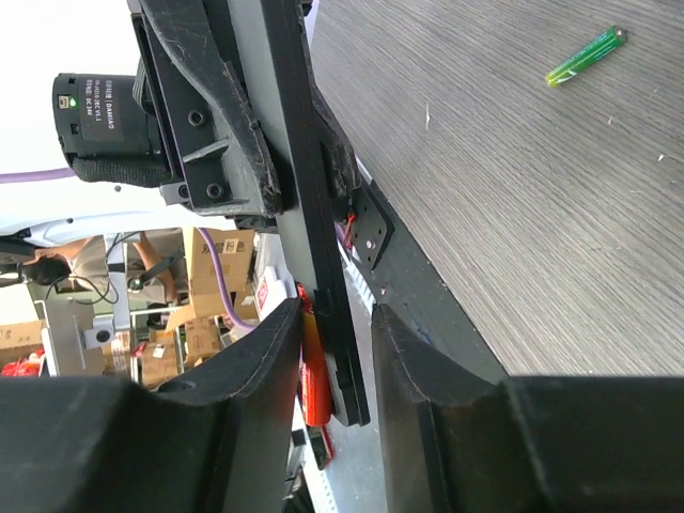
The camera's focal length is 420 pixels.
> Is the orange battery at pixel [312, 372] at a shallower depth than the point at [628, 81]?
Yes
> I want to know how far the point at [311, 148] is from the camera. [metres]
0.110 m
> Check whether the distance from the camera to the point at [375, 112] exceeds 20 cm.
Yes
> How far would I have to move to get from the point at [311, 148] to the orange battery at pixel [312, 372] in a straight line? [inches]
2.9 in
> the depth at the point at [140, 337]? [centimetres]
361.8 cm
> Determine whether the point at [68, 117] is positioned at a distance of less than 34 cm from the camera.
Yes
